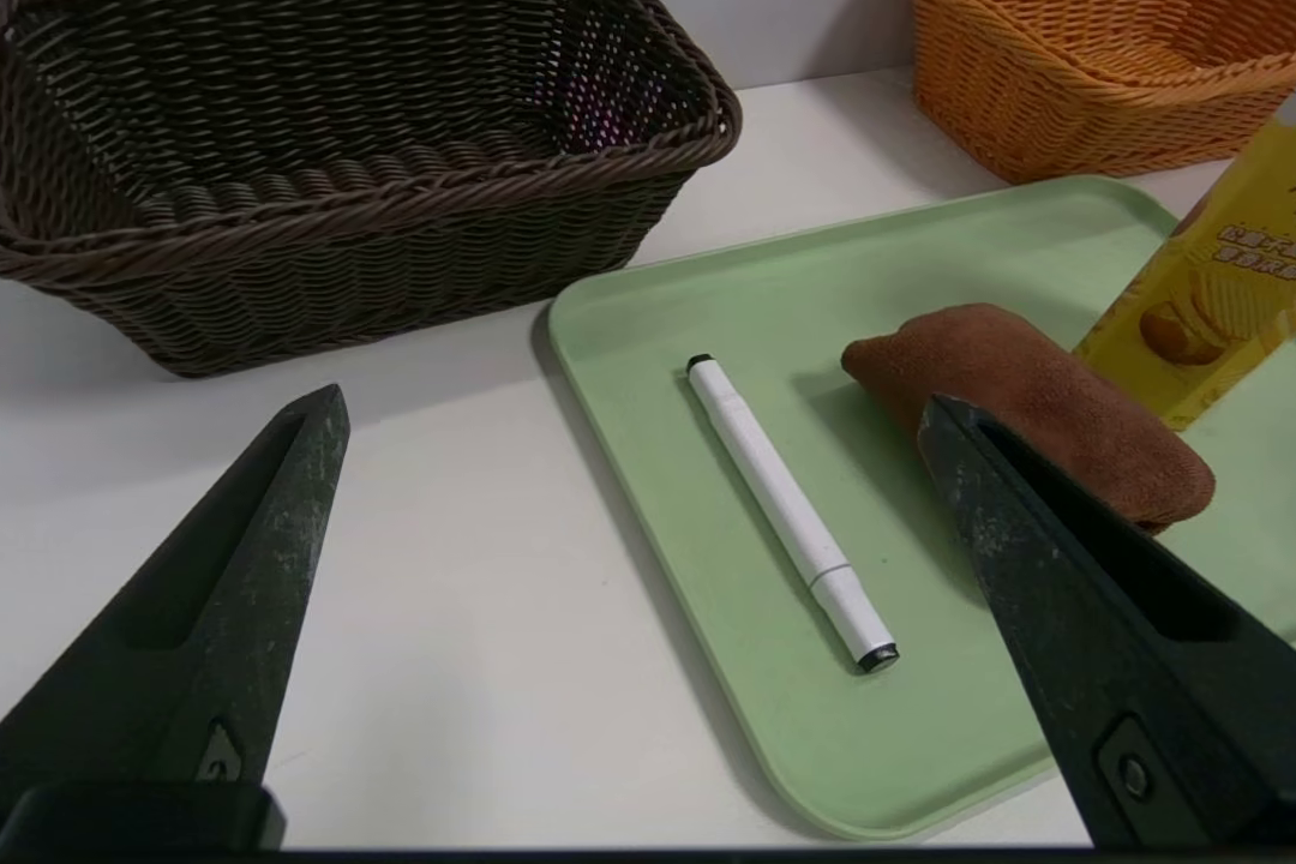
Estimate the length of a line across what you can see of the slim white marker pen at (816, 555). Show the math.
True size ~ 14.9 cm
Opposite edges: (696, 355), (883, 667)
Size in the image = sqrt((883 - 696)**2 + (667 - 355)**2) = 364 px
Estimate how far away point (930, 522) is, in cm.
31.8
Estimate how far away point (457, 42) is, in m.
0.420
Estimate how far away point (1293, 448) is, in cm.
35.1
